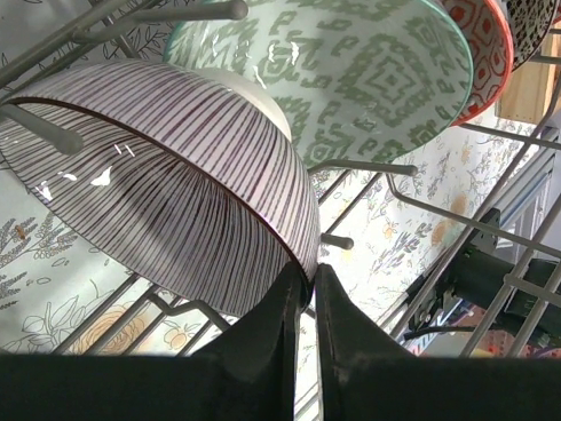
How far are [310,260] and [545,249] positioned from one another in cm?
19.8

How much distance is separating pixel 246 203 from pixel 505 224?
60.6 centimetres

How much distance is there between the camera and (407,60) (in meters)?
0.195

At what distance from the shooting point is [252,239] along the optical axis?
17.8 centimetres

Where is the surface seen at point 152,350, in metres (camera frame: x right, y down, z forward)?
(-0.074, 0.082, 0.266)

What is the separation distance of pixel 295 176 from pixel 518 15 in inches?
5.22

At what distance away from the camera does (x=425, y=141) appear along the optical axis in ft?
0.647

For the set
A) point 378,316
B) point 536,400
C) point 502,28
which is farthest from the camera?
point 378,316

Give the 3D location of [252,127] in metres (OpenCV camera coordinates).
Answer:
(-0.008, -0.023, 0.123)

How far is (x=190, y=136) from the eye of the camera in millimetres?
108

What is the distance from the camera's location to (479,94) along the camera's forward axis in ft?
0.593

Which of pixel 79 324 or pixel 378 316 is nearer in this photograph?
pixel 79 324

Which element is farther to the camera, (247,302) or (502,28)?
(247,302)

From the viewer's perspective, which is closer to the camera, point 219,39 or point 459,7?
point 459,7

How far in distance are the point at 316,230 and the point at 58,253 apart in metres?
0.135

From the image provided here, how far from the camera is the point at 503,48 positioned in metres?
0.154

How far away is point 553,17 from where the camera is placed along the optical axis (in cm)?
17.6

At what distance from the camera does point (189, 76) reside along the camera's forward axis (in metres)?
0.127

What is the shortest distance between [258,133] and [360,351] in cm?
7.1

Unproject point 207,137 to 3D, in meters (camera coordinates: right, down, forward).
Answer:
(-0.018, -0.018, 0.110)

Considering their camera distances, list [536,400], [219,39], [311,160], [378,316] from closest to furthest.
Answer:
[536,400]
[219,39]
[311,160]
[378,316]

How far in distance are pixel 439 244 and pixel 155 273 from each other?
1.241 ft

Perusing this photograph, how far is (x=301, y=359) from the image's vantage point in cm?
37.3
